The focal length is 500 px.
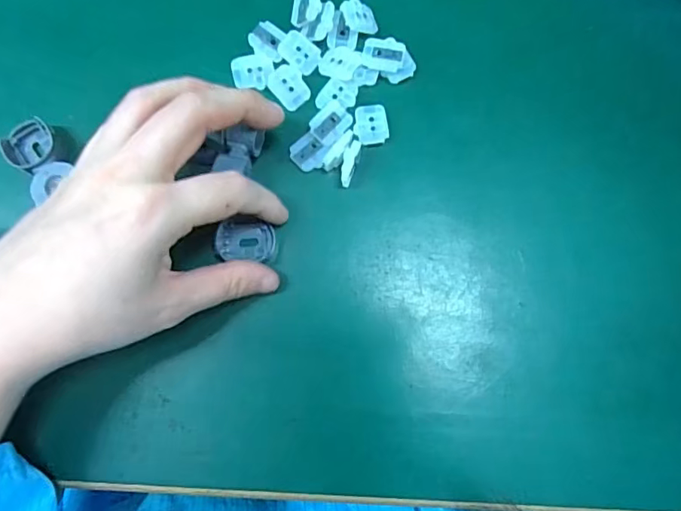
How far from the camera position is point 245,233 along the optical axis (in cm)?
24.9

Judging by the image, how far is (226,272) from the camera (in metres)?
0.23

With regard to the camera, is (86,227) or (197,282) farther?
(197,282)

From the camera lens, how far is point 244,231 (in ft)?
0.82

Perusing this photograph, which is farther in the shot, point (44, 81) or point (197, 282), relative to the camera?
point (44, 81)

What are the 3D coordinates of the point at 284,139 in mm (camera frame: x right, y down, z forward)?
(-29, -61, 259)

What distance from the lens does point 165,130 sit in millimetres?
197

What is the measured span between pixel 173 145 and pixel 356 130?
0.10 metres

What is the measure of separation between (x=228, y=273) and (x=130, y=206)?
55 mm

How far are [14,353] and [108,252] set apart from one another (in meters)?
0.05

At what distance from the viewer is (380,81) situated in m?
0.27

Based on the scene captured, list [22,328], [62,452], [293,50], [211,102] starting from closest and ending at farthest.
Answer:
1. [22,328]
2. [211,102]
3. [62,452]
4. [293,50]

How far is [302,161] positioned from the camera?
0.26m

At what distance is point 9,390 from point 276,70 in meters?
0.19

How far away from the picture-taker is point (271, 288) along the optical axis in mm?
238

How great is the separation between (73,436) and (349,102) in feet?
0.70

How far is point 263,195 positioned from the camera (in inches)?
8.85

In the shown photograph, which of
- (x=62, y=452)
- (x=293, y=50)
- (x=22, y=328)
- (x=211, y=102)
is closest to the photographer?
(x=22, y=328)

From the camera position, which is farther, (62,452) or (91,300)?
(62,452)

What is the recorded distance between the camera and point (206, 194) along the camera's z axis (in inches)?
7.89

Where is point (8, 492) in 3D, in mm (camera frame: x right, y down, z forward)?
(-133, 95, 200)

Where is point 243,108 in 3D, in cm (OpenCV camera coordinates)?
(-4.2, -6.4, 21.5)

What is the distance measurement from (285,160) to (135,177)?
83 millimetres
